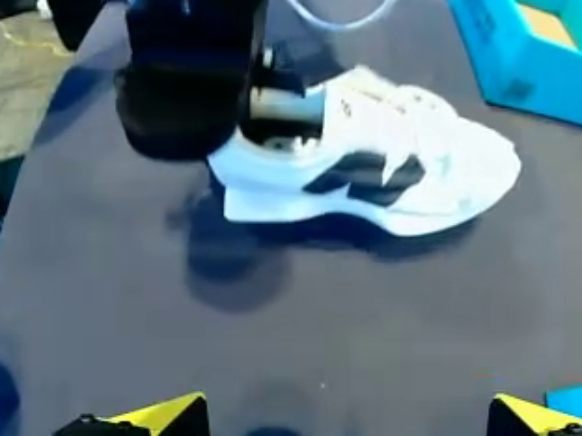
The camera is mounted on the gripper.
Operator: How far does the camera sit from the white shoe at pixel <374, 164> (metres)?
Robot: 0.295
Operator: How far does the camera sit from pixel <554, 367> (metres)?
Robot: 0.341
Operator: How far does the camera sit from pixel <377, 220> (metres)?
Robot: 0.343
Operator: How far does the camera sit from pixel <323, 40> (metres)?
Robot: 0.551
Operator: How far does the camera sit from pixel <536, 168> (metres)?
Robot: 0.462
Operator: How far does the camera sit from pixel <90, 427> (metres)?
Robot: 0.073
